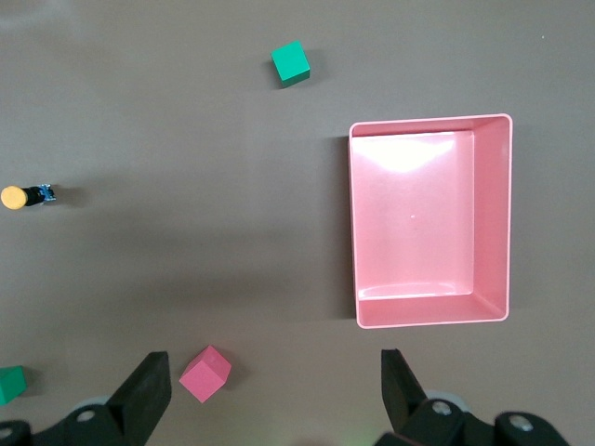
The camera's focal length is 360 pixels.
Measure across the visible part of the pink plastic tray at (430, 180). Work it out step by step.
Actual span: about 25.0 cm
Edges: (353, 224), (510, 218)
Span in pixels = sqrt((510 - 353)^2 + (224 - 218)^2) = 157 px
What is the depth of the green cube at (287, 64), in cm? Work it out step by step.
Actual span: about 5.0 cm
Edges: (277, 69), (306, 58)
Span in pixels = sqrt((306 - 277)^2 + (69 - 58)^2) = 31 px
Depth = focal length * actual span / span in pixels = 360 * 5.0 / 31 = 58.1 cm
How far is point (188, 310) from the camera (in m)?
0.680
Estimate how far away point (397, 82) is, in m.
0.616
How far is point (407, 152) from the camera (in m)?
0.632
